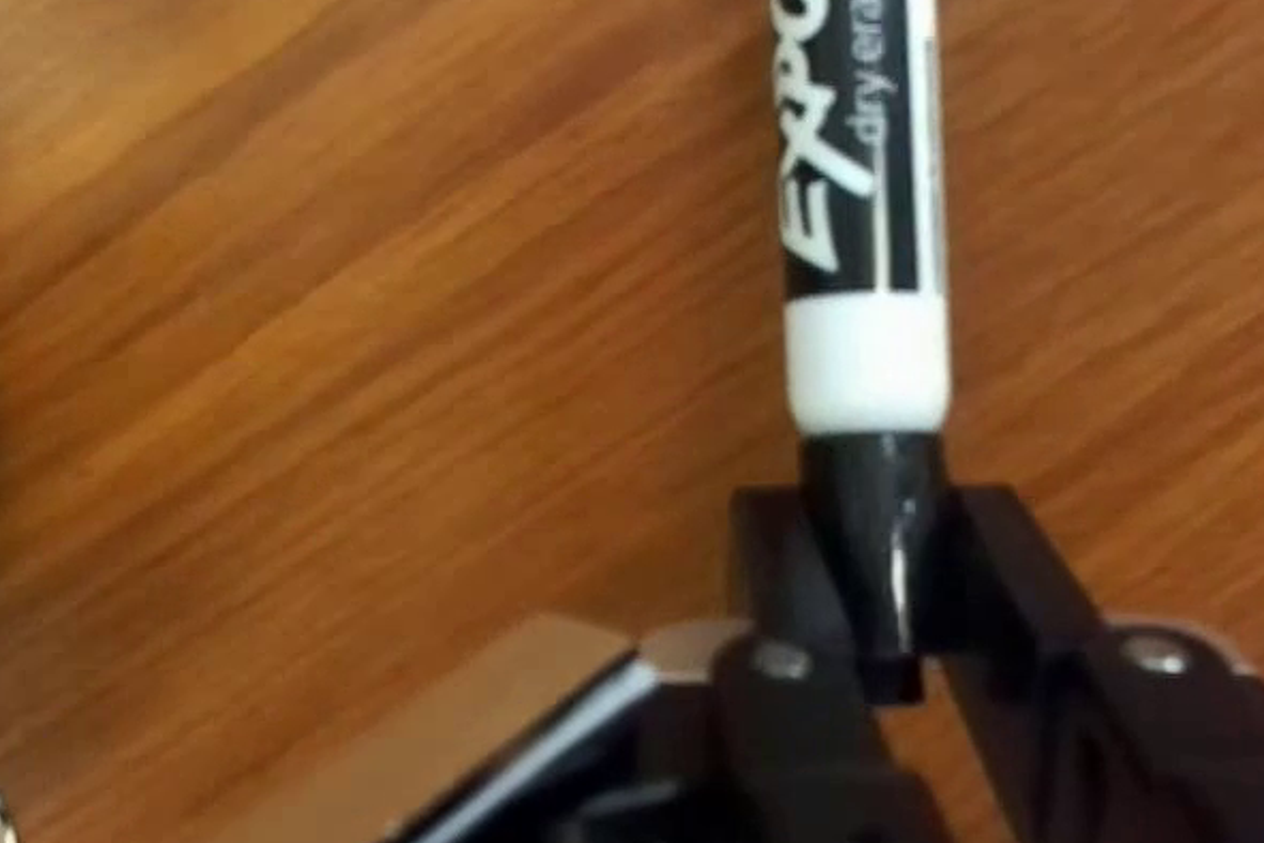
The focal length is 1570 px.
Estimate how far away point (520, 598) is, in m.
0.23
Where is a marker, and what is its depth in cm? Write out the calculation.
Location: (886, 324)
Edges: (779, 153), (939, 147)
Size in pixels = sqrt((939 - 779)^2 + (153 - 147)^2) = 160 px
Real size: about 1.7 cm
Depth = focal length * real size / size in pixels = 1570 * 1.7 / 160 = 16.7 cm
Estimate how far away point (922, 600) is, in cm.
15.8
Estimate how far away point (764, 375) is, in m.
0.22
